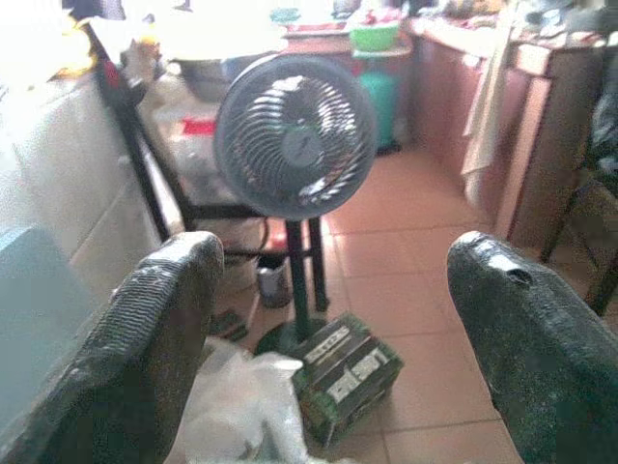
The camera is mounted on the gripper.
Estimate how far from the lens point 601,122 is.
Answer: 104.1 cm.
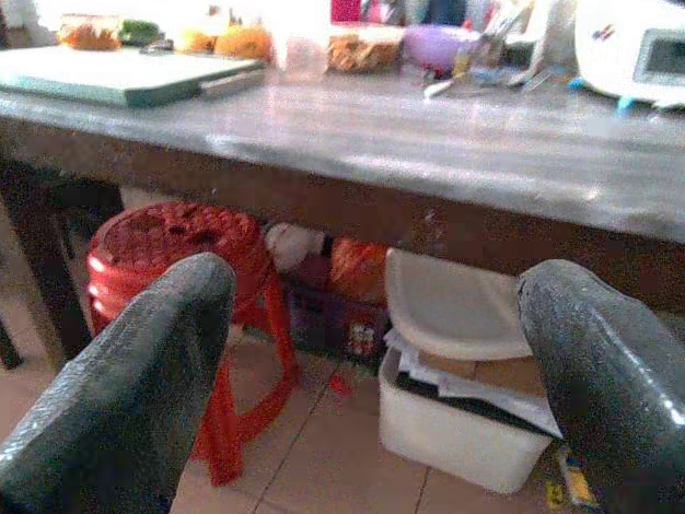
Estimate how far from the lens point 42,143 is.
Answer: 52.7 cm.
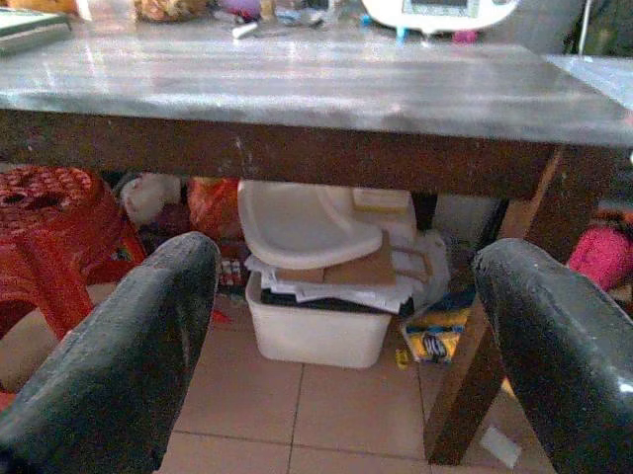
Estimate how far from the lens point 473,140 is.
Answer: 37.3 cm.
